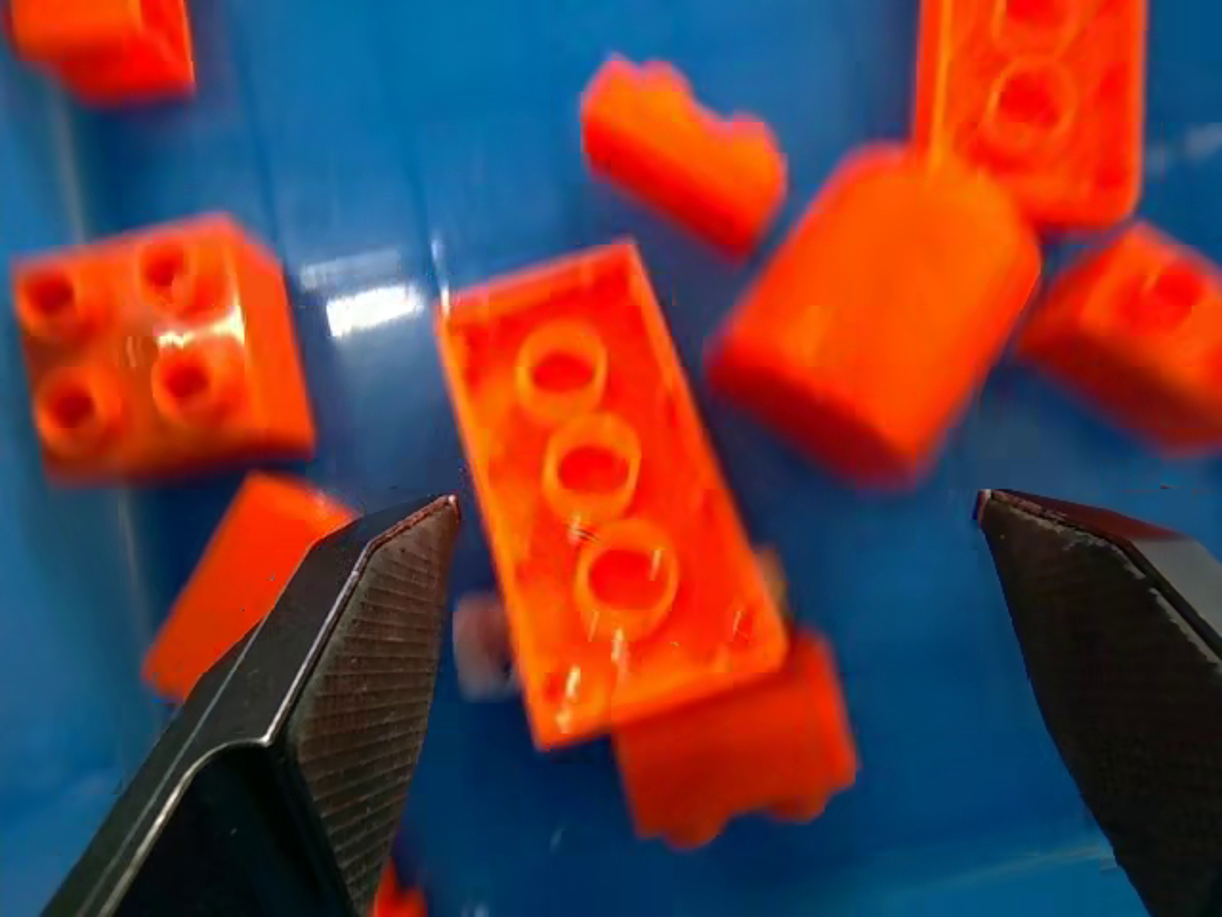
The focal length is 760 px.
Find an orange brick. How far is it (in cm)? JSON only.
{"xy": [638, 606], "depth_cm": 9.4}
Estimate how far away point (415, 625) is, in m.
0.08
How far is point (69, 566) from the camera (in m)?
0.11
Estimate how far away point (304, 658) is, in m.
0.06
